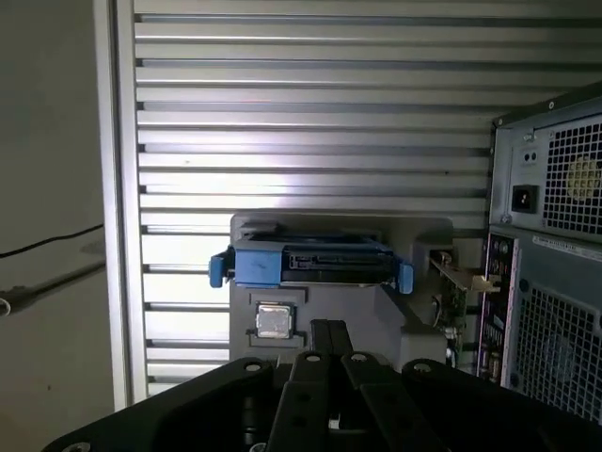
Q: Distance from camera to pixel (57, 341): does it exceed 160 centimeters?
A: no
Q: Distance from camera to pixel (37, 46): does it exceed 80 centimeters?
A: yes
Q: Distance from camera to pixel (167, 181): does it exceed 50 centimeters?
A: no
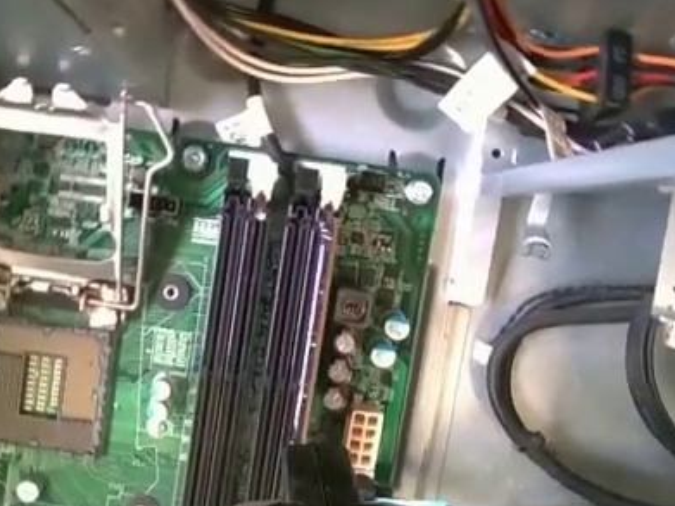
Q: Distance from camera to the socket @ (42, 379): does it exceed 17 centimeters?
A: yes
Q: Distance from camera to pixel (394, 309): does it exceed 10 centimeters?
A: yes
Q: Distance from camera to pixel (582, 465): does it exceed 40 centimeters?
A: no
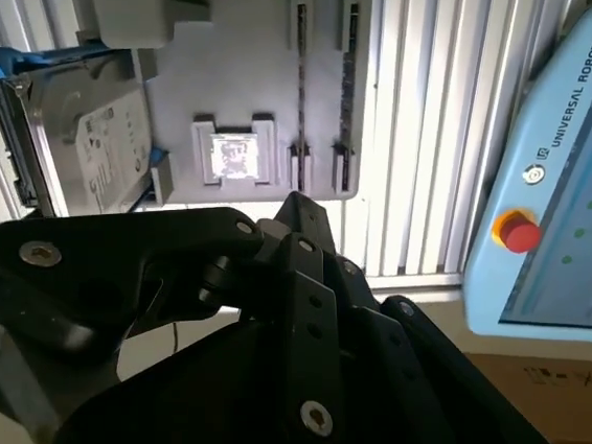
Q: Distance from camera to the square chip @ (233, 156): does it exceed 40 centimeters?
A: no
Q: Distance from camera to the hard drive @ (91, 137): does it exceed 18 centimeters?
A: yes
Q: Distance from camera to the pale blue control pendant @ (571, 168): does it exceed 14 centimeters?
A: yes
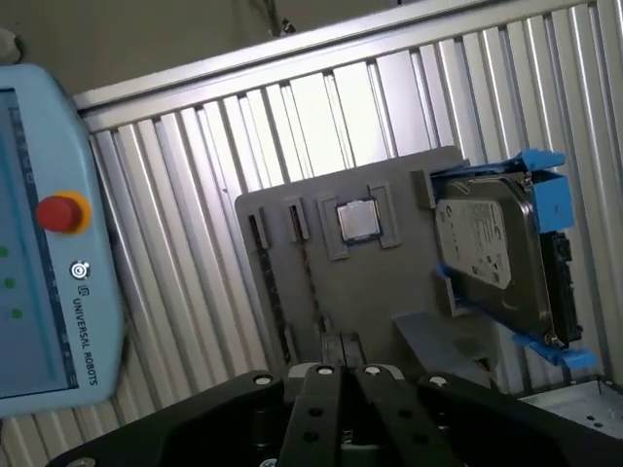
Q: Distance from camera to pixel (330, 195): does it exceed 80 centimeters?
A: no
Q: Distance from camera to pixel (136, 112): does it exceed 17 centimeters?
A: yes
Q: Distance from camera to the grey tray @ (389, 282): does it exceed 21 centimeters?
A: yes
